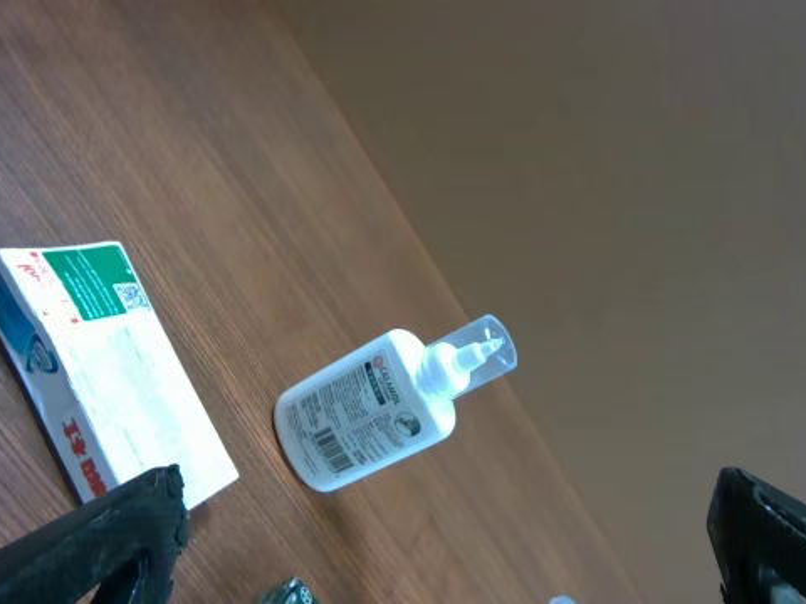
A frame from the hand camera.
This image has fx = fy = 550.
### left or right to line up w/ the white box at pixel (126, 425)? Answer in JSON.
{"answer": "left"}

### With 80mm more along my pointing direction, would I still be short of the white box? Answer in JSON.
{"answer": true}

